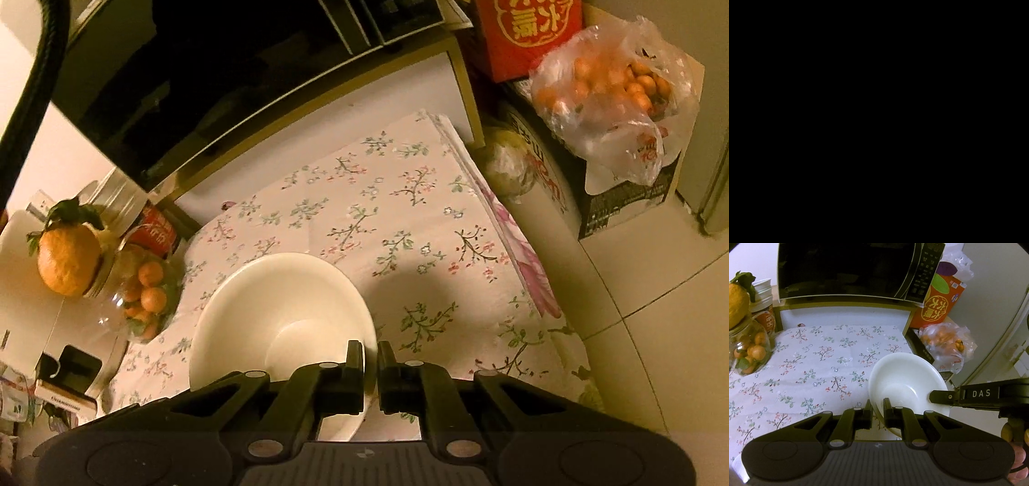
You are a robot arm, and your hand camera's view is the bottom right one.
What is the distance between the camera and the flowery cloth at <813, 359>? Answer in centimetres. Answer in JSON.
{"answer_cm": 30.6}
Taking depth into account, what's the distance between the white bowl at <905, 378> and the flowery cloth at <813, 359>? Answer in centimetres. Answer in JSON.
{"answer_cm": 22.6}
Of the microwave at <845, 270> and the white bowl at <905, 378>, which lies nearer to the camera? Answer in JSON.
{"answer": "white bowl"}
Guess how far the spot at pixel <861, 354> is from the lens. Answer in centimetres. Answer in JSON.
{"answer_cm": 35.6}
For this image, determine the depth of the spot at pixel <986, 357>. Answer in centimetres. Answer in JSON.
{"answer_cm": 53.1}
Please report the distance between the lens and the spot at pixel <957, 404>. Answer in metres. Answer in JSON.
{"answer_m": 0.132}
